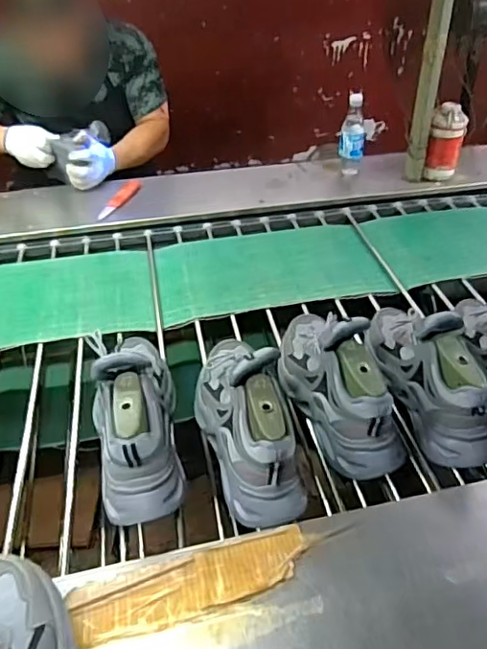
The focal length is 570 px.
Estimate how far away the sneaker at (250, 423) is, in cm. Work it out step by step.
Edge pixels: (227, 339), (266, 529)
True size across the view: about 26.8 cm
Size in the image = sqrt((266 - 227)^2 + (529 - 339)^2) = 194 px
Distance = focal length * true size / size in the image = 570 * 26.8 / 194 = 78.7 cm
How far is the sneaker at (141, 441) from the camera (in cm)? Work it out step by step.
Edge pixels: (126, 339), (147, 523)
True size across the view: about 25.8 cm
Size in the image = sqrt((147 - 126)^2 + (523 - 339)^2) = 185 px
Distance = focal length * true size / size in the image = 570 * 25.8 / 185 = 79.5 cm
